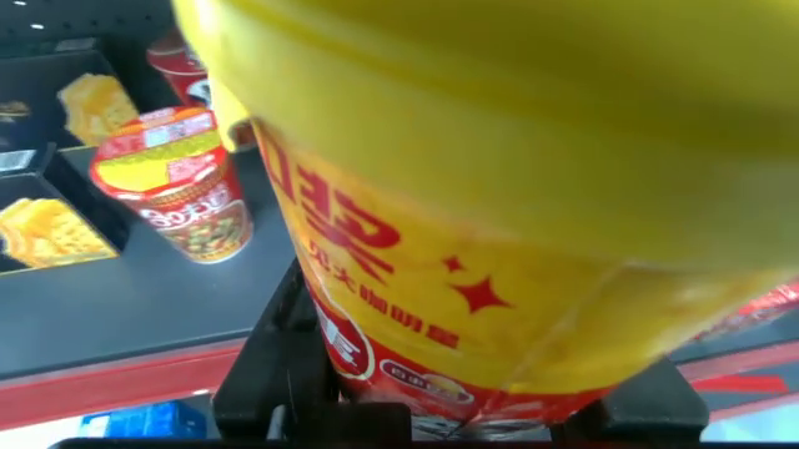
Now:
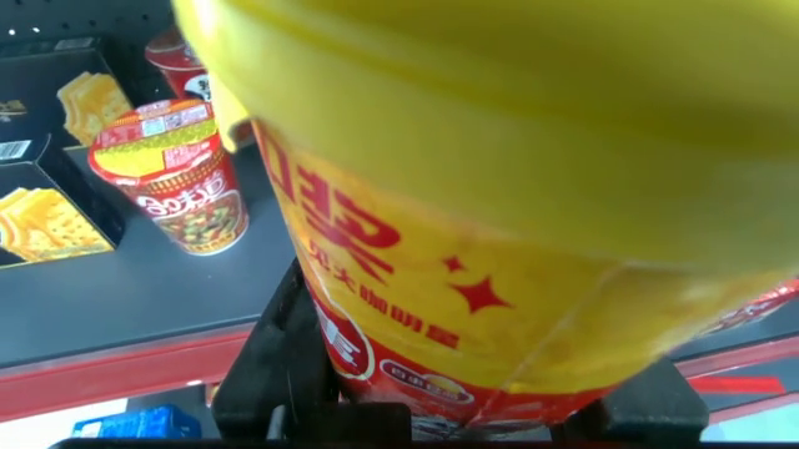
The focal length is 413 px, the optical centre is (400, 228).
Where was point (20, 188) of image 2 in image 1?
[24, 199]
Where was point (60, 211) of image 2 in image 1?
[64, 220]
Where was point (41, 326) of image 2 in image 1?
[47, 334]
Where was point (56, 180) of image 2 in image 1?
[60, 189]
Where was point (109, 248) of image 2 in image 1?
[113, 255]
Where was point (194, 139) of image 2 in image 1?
[197, 150]
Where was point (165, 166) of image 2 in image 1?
[169, 180]
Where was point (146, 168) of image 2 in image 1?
[150, 183]
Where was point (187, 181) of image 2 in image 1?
[192, 194]
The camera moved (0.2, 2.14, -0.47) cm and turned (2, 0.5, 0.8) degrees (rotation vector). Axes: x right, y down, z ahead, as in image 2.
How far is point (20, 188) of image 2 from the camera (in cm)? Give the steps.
In image 1: (24, 199)
Lens distortion: small
Without the rotation = (24, 199) rotated by (-2, -0.5, -0.8) degrees = (18, 219)
Parallax in y = 219 − 188 = 31 px
Pixels from centre = 219 − 228 = -9 px
Depth = (focal length × move down − pixels from centre × move ahead) / parallax = (413 × 2.14 − (-9) × (-0.47)) / 31 = (883.82 − 4.23) / 31 = 879.59 / 31 = 28.4 cm
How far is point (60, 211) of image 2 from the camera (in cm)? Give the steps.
In image 1: (64, 220)
Lens distortion: small
Without the rotation = (64, 220) rotated by (-2, -0.5, -0.8) degrees = (58, 239)
Parallax in y = 239 − 211 = 28 px
Pixels from centre = 239 − 228 = 11 px
Depth = (focal length × move down − pixels from centre × move ahead) / parallax = (413 × 2.14 − 11 × (-0.47)) / 28 = (883.82 − (-5.17)) / 28 = 888.99 / 28 = 31.7 cm
